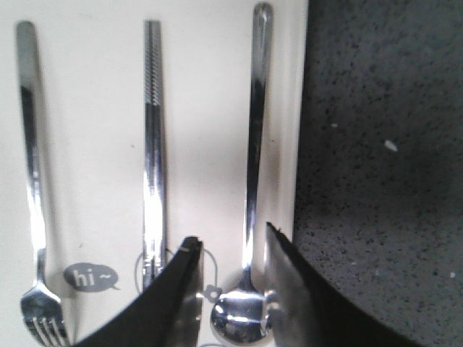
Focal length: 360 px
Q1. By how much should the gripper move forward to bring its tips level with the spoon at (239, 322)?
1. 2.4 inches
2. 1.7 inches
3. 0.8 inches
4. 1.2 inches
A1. 1

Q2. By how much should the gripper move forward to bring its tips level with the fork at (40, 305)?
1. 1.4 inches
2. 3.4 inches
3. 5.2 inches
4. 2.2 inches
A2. 4

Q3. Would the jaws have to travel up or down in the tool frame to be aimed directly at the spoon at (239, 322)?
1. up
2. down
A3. 2

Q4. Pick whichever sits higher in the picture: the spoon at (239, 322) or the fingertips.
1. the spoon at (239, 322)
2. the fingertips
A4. 2

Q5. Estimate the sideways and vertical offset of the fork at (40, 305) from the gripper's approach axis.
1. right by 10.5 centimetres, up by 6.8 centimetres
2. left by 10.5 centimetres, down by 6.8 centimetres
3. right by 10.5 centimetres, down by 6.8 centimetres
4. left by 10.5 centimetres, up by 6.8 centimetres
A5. 2

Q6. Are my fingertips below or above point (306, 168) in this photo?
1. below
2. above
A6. 1

